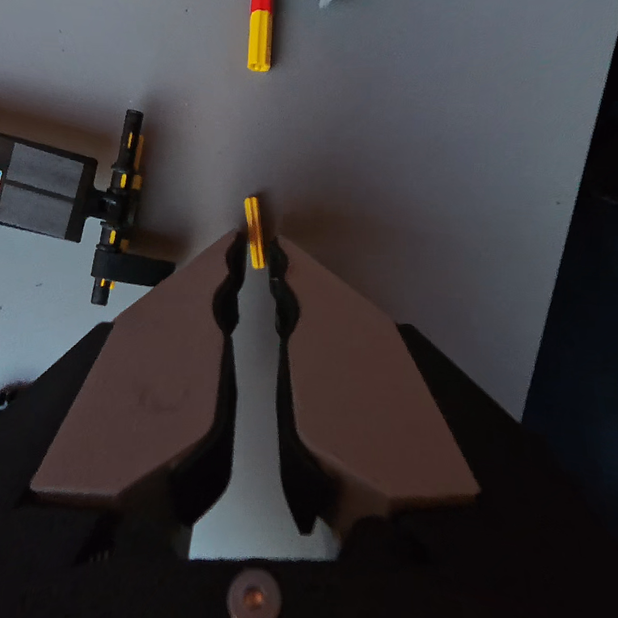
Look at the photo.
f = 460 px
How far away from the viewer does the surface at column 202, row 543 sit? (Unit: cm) 16.5
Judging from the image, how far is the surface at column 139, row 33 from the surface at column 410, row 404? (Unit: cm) 13.5
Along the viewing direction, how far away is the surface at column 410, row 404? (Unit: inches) 3.2
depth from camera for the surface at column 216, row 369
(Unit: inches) 3.3
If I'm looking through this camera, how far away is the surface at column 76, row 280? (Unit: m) 0.139
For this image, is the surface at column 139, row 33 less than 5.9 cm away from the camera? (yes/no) no
